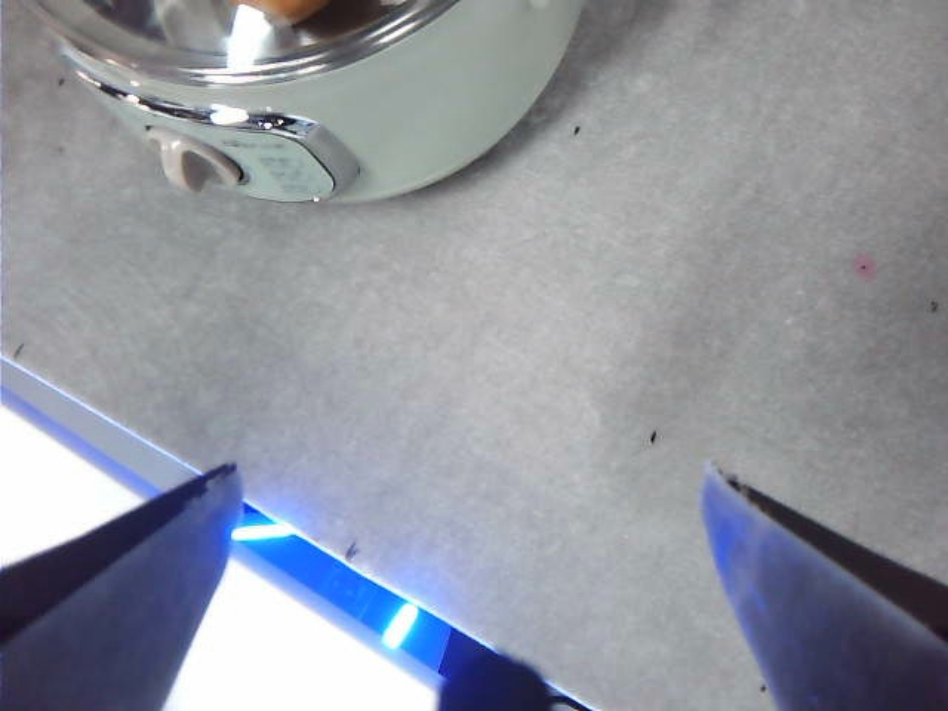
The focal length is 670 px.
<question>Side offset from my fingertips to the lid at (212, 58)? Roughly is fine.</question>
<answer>left 4 inches</answer>
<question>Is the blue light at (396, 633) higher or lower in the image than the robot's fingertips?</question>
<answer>lower</answer>
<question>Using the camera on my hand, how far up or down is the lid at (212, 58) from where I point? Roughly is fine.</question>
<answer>up 3 inches</answer>
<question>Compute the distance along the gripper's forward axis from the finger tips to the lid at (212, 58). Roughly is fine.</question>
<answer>6 inches</answer>
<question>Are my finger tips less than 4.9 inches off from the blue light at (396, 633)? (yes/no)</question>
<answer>yes</answer>
